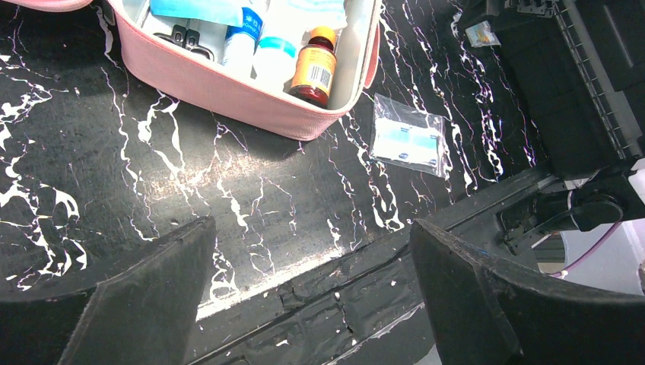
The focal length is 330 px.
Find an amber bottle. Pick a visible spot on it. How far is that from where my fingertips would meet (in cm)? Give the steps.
Where the fingertips would meet: at (311, 225), depth ≈ 14.9 cm
Amber bottle: at (316, 68), depth ≈ 34.6 cm
Ahead = object depth − fingertip depth = 34.6 − 14.9 = 19.7 cm
Right of the fingertips ≈ 0.2 cm
Down from the fingertips ≈ -14.1 cm
Distance = √(ahead² + right² + down²) = √(19.7² + 0.2² + (-14.1)²) = 24.2 cm
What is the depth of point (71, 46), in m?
0.295
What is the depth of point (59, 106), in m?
0.282
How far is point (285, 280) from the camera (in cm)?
34.2
